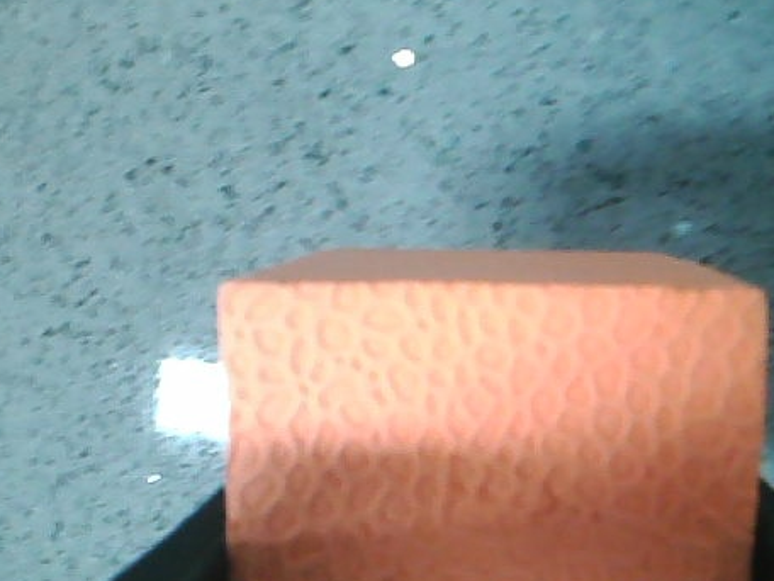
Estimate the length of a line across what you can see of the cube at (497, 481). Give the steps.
Real span: about 5.7 cm
Edges: (228, 481), (756, 481)
Apparent span = 756 - 228 = 528 px
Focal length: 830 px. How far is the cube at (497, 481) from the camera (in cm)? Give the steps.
Distance = focal length * real span / apparent span = 830 * 5.7 / 528 = 9.0 cm
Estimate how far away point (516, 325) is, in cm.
9.0
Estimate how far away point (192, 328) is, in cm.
22.4
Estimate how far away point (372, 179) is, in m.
0.21
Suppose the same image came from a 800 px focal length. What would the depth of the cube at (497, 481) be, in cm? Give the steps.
Distance = focal length * real span / apparent span = 800 * 5.7 / 528 = 8.6 cm
